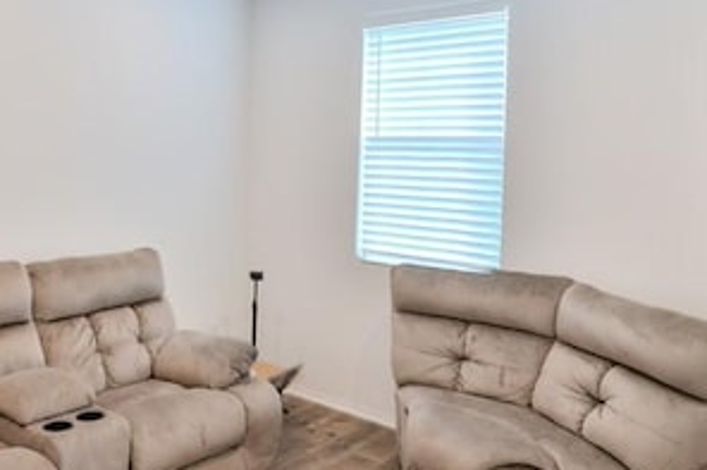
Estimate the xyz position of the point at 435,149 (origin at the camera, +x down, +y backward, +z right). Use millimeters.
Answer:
(-506, -3808, 448)

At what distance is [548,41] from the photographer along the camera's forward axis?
3411mm

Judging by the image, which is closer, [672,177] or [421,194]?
[672,177]

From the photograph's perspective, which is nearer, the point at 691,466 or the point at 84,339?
the point at 691,466

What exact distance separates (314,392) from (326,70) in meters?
2.08

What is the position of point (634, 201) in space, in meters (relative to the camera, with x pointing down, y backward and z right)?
(-0.18, -3.28, 1.27)

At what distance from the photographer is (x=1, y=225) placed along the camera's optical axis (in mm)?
2972

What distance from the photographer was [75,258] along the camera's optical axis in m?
3.11

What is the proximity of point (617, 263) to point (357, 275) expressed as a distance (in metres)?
1.46

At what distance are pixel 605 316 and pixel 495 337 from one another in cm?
55

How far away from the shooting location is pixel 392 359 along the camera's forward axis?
3.54 m

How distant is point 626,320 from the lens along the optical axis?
2906mm

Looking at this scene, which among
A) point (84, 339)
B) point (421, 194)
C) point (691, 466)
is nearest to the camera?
point (691, 466)

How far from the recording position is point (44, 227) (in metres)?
3.18

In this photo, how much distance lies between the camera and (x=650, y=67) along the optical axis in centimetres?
318

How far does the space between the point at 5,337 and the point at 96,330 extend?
477 millimetres

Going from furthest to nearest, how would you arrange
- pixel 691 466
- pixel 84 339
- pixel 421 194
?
pixel 421 194 → pixel 84 339 → pixel 691 466

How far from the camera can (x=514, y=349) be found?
332cm

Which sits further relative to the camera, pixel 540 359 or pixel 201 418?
pixel 540 359

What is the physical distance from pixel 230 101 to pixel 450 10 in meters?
1.55

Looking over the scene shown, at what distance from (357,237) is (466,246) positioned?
27.5 inches

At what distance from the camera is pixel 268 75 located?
14.3 ft

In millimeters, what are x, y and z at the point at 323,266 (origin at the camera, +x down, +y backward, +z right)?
(186, -4262, -216)
